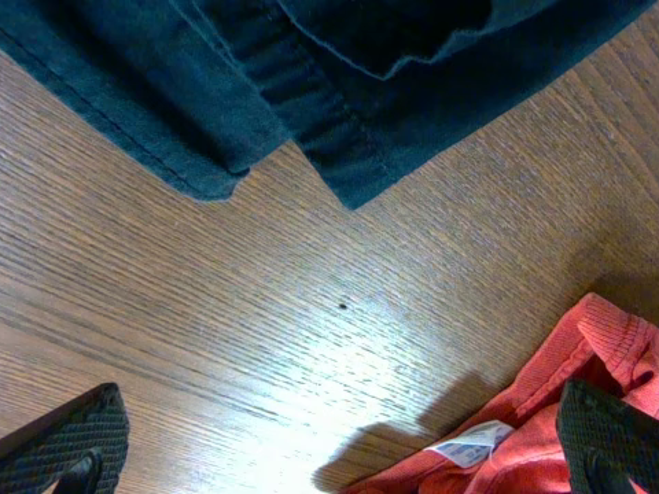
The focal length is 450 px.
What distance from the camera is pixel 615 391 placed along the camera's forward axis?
17.7cm

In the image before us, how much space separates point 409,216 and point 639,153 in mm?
80

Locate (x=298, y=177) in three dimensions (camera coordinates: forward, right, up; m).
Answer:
(0.136, -0.009, 0.021)

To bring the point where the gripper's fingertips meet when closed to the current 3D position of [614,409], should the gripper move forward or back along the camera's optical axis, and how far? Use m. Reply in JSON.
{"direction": "back", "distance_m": 0.020}

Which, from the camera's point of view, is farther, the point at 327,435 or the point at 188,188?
the point at 327,435

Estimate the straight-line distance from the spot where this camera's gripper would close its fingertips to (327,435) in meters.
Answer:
0.115

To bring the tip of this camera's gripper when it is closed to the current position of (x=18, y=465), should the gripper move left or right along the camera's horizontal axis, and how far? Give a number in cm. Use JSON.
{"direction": "left", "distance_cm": 4.8}

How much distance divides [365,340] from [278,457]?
76 millimetres

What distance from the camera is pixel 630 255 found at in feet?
0.545

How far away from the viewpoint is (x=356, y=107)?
8.4cm

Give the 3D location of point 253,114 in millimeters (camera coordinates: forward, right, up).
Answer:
(95, -16, 28)

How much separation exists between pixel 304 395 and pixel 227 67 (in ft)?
0.444

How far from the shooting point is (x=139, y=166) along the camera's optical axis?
0.129 m

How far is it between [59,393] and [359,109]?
157 millimetres

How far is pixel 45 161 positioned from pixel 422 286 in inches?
4.89

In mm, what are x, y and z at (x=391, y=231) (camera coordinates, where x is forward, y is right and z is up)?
(149, 21, 5)

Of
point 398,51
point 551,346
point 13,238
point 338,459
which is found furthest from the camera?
point 338,459

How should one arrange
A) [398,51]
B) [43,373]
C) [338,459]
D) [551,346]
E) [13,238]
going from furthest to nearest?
1. [338,459]
2. [551,346]
3. [43,373]
4. [13,238]
5. [398,51]

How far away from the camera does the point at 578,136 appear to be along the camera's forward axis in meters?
0.139

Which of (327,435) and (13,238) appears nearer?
(13,238)

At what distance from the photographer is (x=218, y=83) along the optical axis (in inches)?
3.58

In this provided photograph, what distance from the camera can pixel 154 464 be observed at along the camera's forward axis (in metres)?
0.194

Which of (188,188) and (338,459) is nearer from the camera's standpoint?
(188,188)

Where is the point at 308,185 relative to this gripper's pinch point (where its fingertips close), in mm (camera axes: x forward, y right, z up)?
(43, -9, 53)

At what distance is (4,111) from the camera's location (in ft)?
0.389

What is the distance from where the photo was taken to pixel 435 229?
15.0 centimetres
